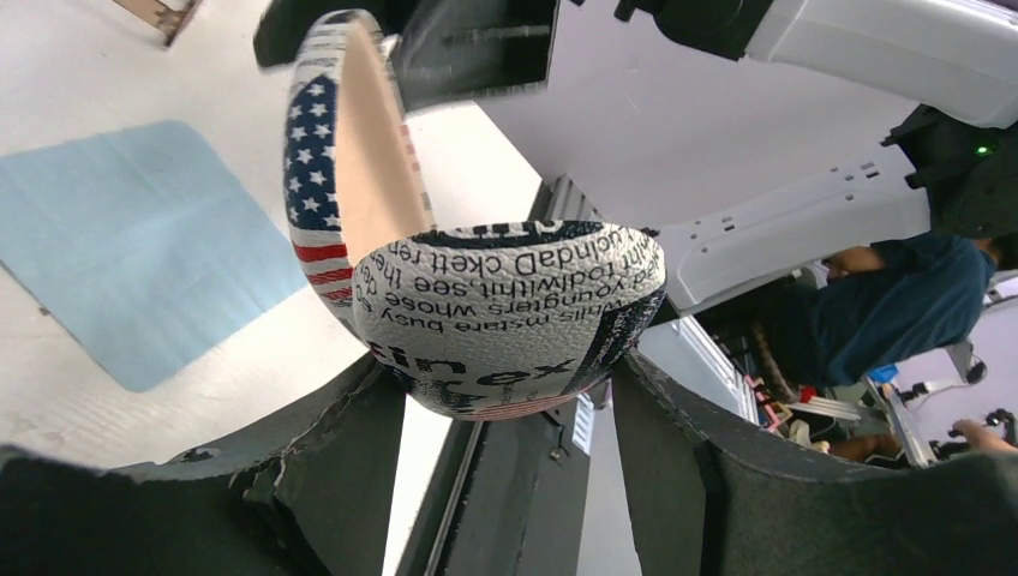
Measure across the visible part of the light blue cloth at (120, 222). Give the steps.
True span ≈ 13.3 cm
Opposite edges: (57, 145), (218, 341)
Span in pixels = √((218 - 57)² + (341 - 145)²) = 254 px
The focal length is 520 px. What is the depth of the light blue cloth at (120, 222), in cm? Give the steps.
Depth = focal length · true span / span in pixels = 520 · 13.3 / 254 = 27.2 cm
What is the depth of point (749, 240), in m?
0.422
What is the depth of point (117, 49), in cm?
32.5
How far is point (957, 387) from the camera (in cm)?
282.7
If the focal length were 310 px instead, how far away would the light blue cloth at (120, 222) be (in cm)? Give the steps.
Depth = focal length · true span / span in pixels = 310 · 13.3 / 254 = 16.2 cm
